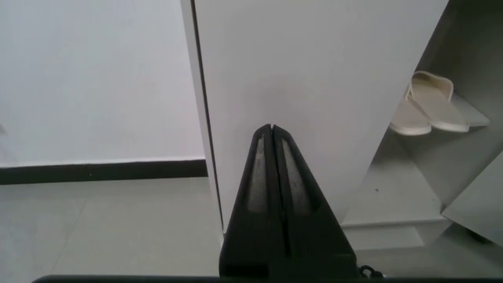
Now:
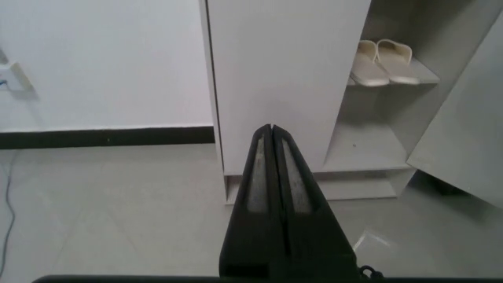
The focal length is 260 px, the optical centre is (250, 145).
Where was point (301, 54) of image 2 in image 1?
[323, 106]
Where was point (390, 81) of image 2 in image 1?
[432, 128]
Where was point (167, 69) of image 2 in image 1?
[155, 99]
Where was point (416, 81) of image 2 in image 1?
[465, 129]
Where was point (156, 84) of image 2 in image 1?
[143, 115]
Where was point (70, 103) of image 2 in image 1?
[43, 137]
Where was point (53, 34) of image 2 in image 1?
[15, 62]
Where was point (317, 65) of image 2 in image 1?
[343, 118]
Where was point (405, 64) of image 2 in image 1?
[445, 100]
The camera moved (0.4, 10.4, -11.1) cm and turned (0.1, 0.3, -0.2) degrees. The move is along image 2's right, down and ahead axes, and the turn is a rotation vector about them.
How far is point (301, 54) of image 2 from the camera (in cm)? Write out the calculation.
Same point in image 1: (323, 106)
Lens distortion: small
With the camera's turn undone = (323, 106) rotated by (-0.1, -0.3, 0.2) degrees = (322, 107)
Parallax in y = 107 − 54 = 53 px
Pixels from centre = 107 − 145 = -38 px
Depth = (focal length × move down − pixels from centre × move ahead) / parallax = (260 × 10.4 − (-38) × (-11.1)) / 53 = (2704 − 421.8) / 53 = 2282.2 / 53 = 43.1 cm
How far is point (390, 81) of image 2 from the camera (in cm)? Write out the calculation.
Same point in image 1: (432, 128)
Lens distortion: small
With the camera's turn undone = (432, 128) rotated by (-0.1, -0.3, 0.2) degrees = (430, 129)
Parallax in y = 129 − 81 = 48 px
Pixels from centre = 129 − 145 = -16 px
Depth = (focal length × move down − pixels from centre × move ahead) / parallax = (260 × 10.4 − (-16) × (-11.1)) / 48 = (2704 − 177.6) / 48 = 2526.4 / 48 = 52.6 cm
